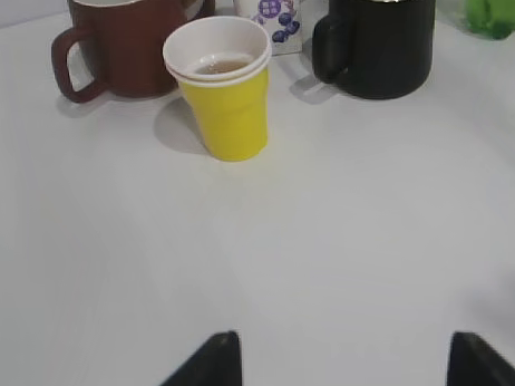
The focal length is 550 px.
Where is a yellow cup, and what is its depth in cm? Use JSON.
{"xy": [230, 100], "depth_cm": 36.3}
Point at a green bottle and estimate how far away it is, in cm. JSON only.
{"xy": [499, 0], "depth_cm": 48.0}
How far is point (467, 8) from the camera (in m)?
0.51
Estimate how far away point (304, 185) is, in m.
0.39
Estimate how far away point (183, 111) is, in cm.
45.2
